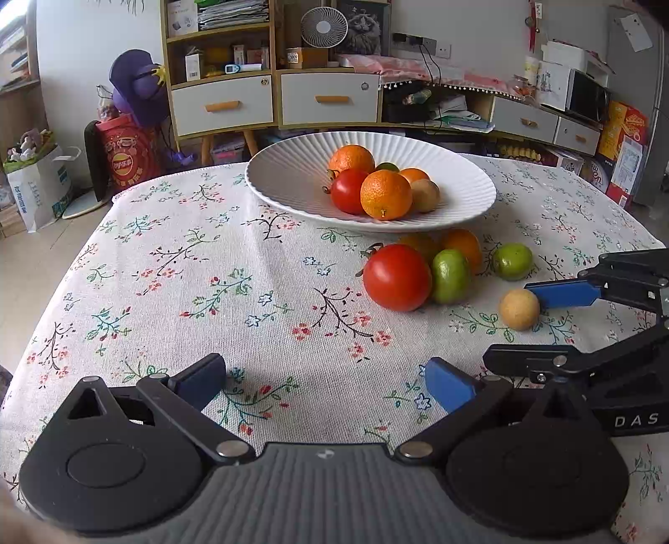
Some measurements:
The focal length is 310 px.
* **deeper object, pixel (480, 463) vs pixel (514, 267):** pixel (514, 267)
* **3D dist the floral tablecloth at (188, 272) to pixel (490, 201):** 21.7cm
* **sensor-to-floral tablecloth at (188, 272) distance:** 20.1cm
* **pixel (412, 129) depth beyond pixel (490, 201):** 90.7cm
